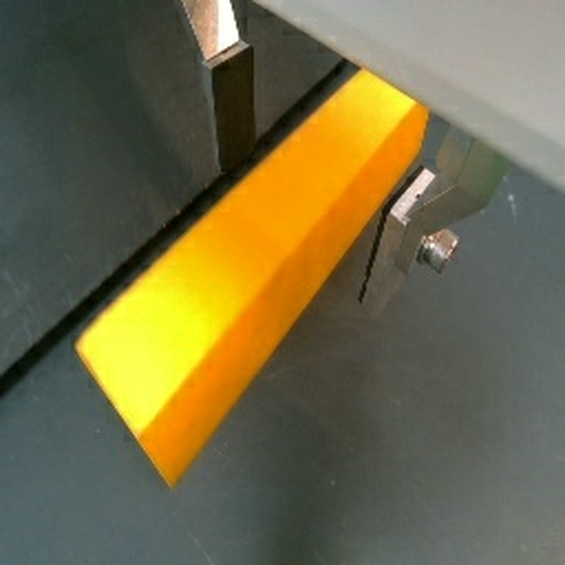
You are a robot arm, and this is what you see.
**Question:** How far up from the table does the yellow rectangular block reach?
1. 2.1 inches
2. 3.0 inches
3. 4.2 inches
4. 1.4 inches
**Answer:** 4. 1.4 inches

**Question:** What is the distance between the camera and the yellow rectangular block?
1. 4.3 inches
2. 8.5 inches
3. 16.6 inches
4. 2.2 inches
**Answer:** 1. 4.3 inches

